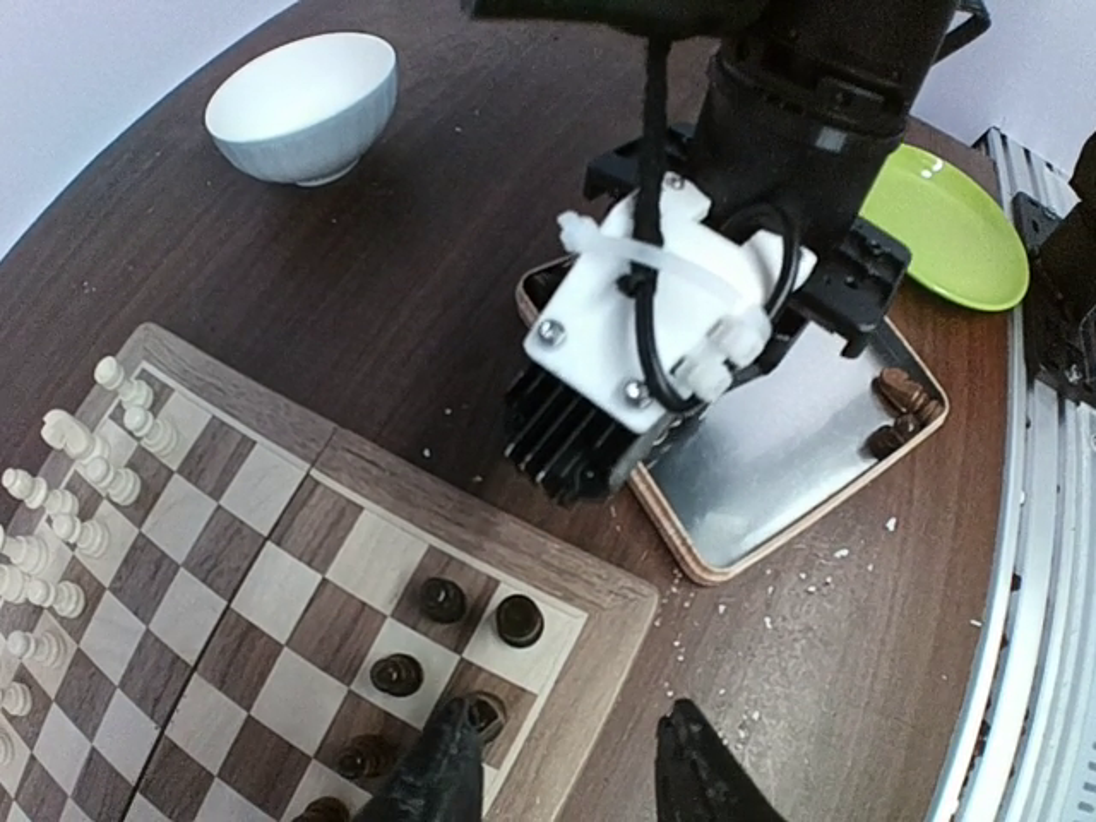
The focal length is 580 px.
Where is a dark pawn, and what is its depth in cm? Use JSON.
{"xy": [519, 620], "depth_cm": 18.9}
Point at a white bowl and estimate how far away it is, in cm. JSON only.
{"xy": [310, 93], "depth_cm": 31.2}
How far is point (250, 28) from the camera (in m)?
0.44
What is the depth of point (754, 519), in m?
0.24
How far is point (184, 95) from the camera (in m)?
0.38
